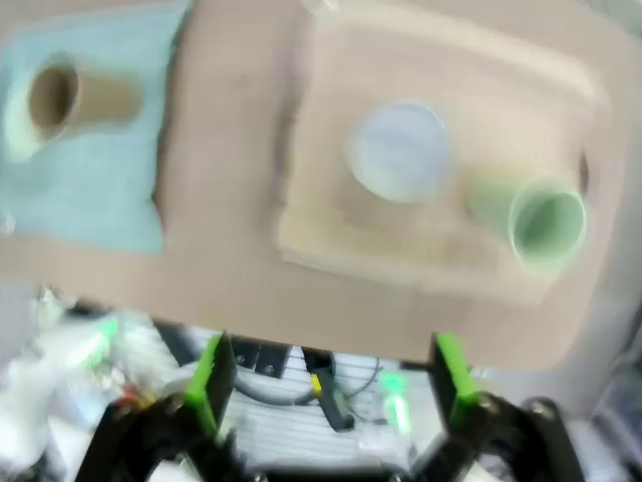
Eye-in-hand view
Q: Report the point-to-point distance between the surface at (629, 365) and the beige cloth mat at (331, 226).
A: Roughly 77.5 inches.
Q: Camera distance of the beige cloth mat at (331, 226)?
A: It's about 17.8 inches away.
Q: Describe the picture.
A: A blurry view from above shows a brown cup on a teal cloth and a whitish-blue cup and a green cup on a beige cloth, with an open gripper with green-tipped fingers at the bottom edge.
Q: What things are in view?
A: Three cups, a teal cloth, a beige cloth, a table, gripper fingers, cables
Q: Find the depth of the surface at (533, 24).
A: Maybe 14.4 inches.
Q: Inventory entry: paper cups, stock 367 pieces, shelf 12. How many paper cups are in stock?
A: There are 367 paper cups in stock.
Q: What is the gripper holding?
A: Nothing
